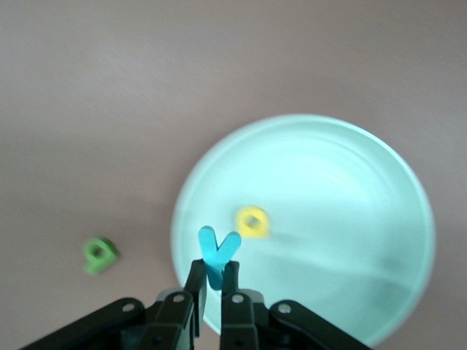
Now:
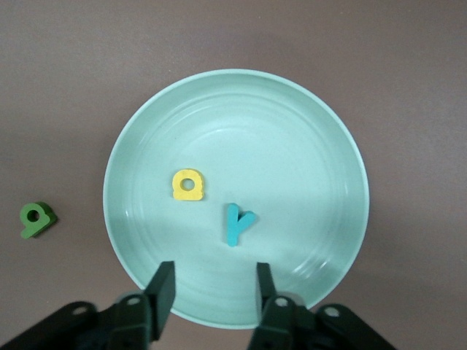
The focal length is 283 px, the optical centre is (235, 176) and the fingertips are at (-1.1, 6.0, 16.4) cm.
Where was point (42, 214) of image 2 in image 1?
[107, 251]
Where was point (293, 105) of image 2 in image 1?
[354, 146]
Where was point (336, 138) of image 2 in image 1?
[397, 178]
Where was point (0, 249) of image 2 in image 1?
[63, 284]
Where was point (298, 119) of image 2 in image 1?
[359, 159]
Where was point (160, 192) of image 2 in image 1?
[226, 230]
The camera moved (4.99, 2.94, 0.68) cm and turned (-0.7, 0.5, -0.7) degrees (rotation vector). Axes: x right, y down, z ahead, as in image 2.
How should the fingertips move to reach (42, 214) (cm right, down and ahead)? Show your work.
Same point in image 1: (107, 251)
Lens distortion: small
With the camera's turn undone = (107, 251) rotated by (0.7, -0.5, 0.7) degrees = (104, 246)
Shift in x = 104 - 42 = 62 px
Pixels from centre = 104 - 235 = -131 px
Depth = (focal length * move right - pixels from centre * move ahead) / shift = (283 * 4.99 - (-131) * 0.68) / 62 = (1412.17 - (-89.08)) / 62 = 1501.25 / 62 = 24.2 cm
Right of the camera ~ -16.7 cm
Down from the camera ~ 3.3 cm
From the fingertips = (right, down, depth) - fingertips = (-16.7, 3.3, 24.2) - (-1.1, 6.0, 16.4) = (-15.6, -2.7, 7.8) cm
Would closing now pinch that exact spot? no
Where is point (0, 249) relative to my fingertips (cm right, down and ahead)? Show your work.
Same point in image 1: (63, 284)
Lens distortion: small
With the camera's turn undone = (63, 284) rotated by (0.7, -0.5, 0.7) degrees = (59, 279)
Shift in x = 59 - 0 = 59 px
Pixels from centre = 59 - 235 = -176 px
Depth = (focal length * move right - pixels from centre * move ahead) / shift = (283 * 4.99 - (-176) * 0.68) / 59 = (1412.17 - (-119.68)) / 59 = 1531.85 / 59 = 26.0 cm
Right of the camera ~ -21.8 cm
Down from the camera ~ 6.8 cm
From the fingertips = (right, down, depth) - fingertips = (-21.8, 6.8, 26.0) - (-1.1, 6.0, 16.4) = (-20.7, 0.8, 9.6) cm
Would closing now pinch that exact spot? no
